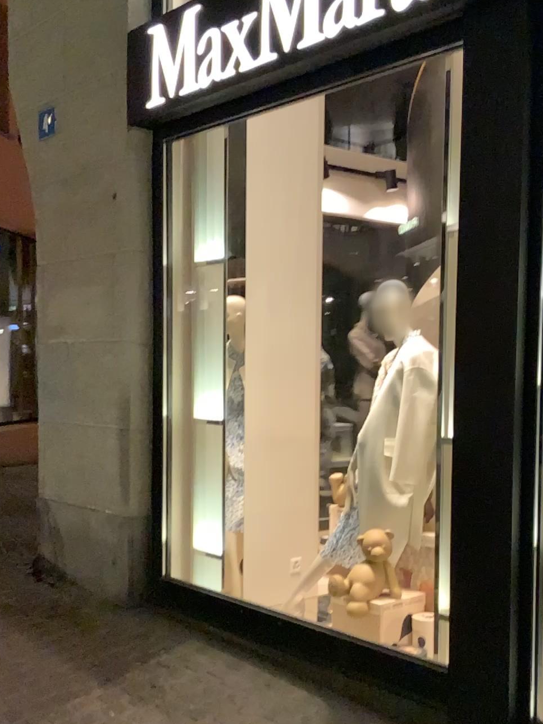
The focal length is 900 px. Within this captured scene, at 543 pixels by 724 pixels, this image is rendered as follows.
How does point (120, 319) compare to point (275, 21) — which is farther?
point (120, 319)

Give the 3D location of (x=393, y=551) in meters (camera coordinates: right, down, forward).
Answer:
(0.57, 0.87, 4.08)

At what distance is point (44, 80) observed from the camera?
181 inches

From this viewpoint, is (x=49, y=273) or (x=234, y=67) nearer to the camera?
(x=234, y=67)

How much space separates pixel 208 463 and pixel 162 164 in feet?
5.16

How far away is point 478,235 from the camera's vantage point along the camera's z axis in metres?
2.90

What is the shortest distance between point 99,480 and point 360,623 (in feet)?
4.83

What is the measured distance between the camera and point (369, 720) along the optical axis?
320 cm

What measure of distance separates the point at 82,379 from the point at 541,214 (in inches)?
95.8

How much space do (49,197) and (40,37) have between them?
0.82 metres

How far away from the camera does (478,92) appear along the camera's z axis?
114 inches

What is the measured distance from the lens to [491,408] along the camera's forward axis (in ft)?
9.43

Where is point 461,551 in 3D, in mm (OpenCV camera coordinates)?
(621, 620, 2883)

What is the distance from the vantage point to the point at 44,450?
4.51 m

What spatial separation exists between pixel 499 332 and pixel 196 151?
2.36m

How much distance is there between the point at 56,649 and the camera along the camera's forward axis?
12.6 ft

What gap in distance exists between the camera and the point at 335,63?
11.5 feet

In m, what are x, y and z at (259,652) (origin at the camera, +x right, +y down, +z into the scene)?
(-0.05, 1.26, 3.83)

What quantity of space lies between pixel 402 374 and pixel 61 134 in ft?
6.81

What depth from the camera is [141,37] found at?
4388 mm
